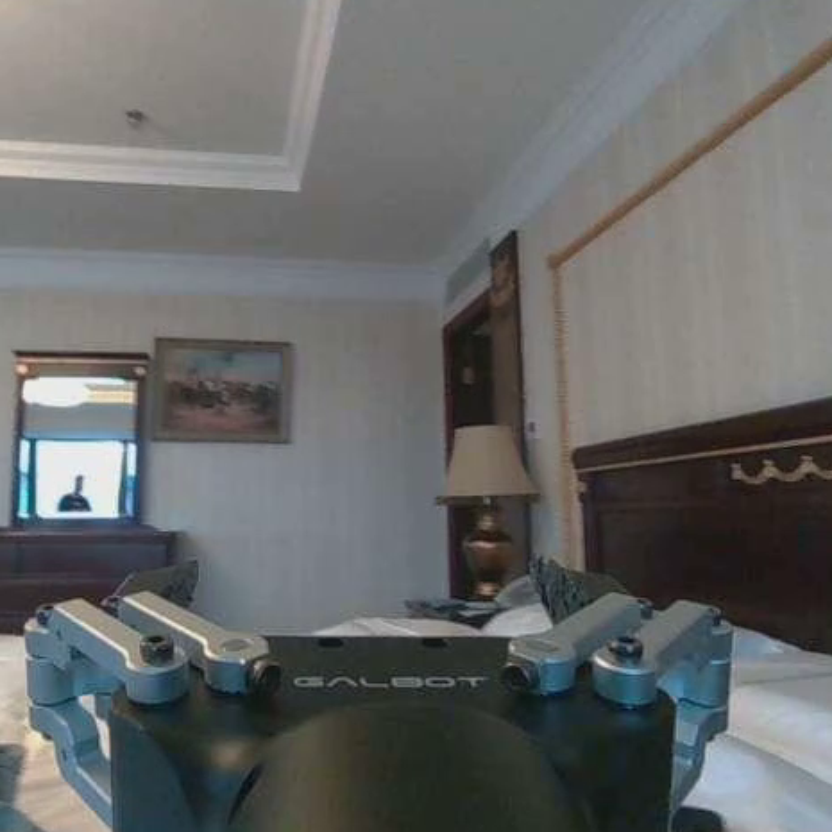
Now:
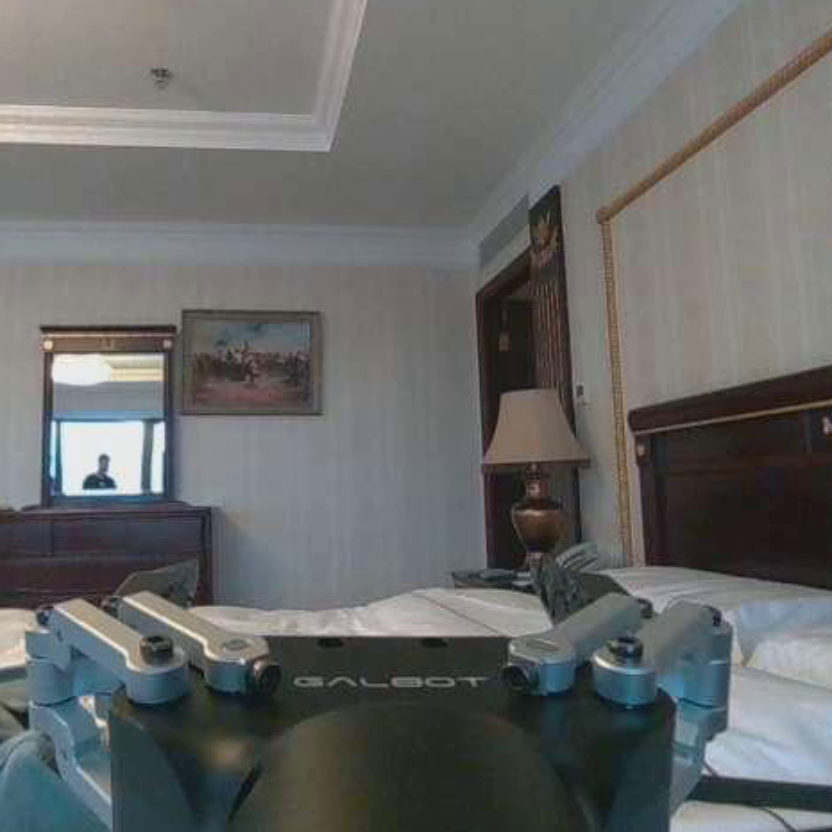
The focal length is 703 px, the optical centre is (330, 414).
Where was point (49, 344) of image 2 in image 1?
[23, 368]
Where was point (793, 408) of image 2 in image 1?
[710, 454]
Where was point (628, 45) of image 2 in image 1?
[576, 104]
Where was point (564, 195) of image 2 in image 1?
[520, 240]
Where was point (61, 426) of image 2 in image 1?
[36, 447]
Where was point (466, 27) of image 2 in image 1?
[423, 84]
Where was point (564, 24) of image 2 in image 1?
[515, 83]
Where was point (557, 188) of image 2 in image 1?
[514, 233]
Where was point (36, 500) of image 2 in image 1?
[5, 522]
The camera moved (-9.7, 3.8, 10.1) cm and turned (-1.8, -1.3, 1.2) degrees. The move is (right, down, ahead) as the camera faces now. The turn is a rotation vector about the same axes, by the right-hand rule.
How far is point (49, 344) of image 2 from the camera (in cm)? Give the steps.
In image 1: (23, 368)
Lens distortion: small
Corrected for the turn = (23, 368) rotated by (1.8, 1.3, -1.2) degrees = (40, 353)
Parallax in x = 40 − 49 = -9 px, too small to triangulate
Depth ≈ 383.7 cm
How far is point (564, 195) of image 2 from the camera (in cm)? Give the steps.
In image 1: (520, 240)
Lens distortion: small
Corrected for the turn = (520, 240) rotated by (1.8, 1.3, -1.2) degrees = (535, 211)
Parallax in x = 535 − 564 = -29 px
Pixels from centre = 535 − 330 = 205 px
Depth = (focal length × move right − pixels from centre × move ahead) ÷ parallax = (703 × (-9.7) − 205 × 10.1) ÷ (-29) = (-6819.1 − 2070.5) ÷ (-29) = -8889.6 ÷ (-29) = 306.5 cm
